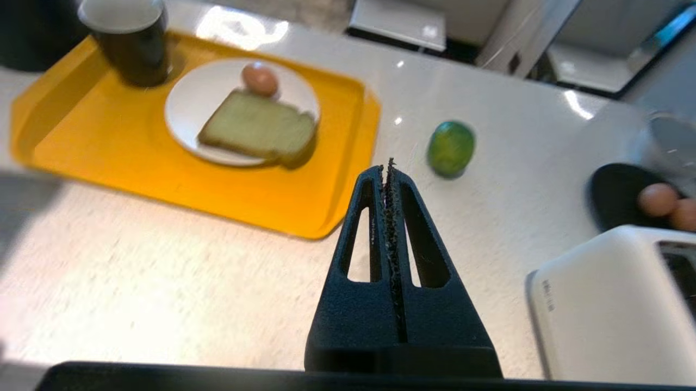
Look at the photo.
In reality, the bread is 0.139 m wide.
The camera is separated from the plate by 0.466 m.
